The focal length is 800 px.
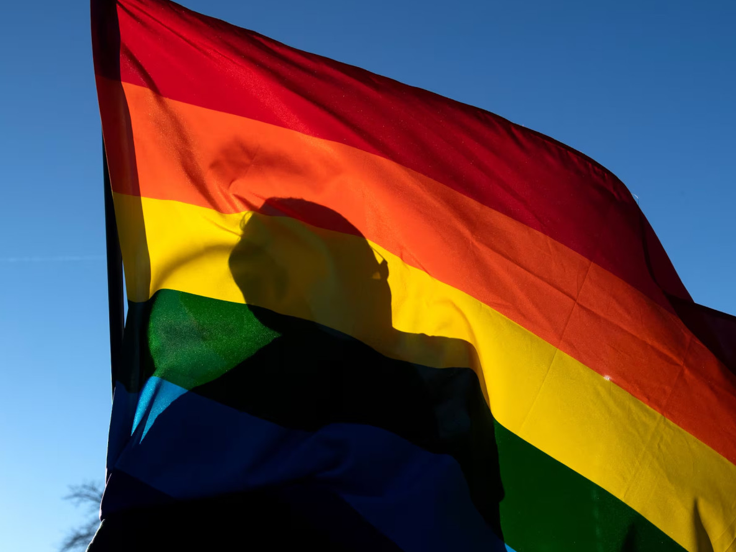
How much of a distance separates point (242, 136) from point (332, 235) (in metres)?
0.61

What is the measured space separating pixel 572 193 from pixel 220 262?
160 cm

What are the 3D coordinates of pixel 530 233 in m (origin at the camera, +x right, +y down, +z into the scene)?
(0.72, -0.19, 3.54)

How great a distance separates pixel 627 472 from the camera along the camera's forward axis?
10.8 ft

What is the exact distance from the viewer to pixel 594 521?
3246 mm

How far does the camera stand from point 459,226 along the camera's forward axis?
11.7 feet

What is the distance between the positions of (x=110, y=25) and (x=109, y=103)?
0.38 metres

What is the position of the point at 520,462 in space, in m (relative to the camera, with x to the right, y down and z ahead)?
(0.63, 0.78, 3.30)

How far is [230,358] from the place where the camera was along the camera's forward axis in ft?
10.6

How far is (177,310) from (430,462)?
1199 millimetres

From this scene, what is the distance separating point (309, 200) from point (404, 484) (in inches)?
51.7

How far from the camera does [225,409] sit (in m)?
3.09

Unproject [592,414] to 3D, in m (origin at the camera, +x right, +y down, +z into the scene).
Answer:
(0.96, 0.59, 3.38)

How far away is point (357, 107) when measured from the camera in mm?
3616

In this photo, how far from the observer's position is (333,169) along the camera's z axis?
3609mm

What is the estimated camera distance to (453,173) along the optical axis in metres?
3.59

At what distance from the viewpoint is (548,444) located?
332cm

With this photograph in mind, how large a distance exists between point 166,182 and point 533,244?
1.64 meters
